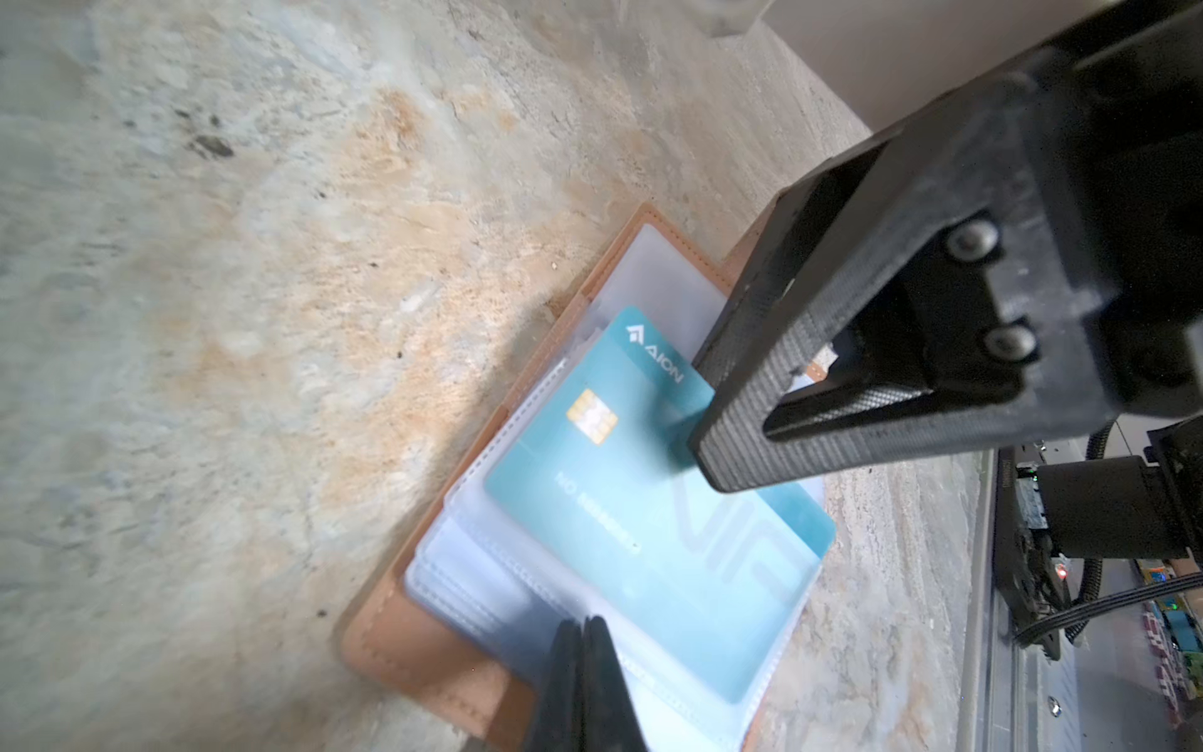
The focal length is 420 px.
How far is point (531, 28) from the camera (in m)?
0.15
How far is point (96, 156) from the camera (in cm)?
7.7
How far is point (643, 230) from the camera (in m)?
0.16
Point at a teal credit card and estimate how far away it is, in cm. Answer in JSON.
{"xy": [699, 559], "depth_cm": 10.4}
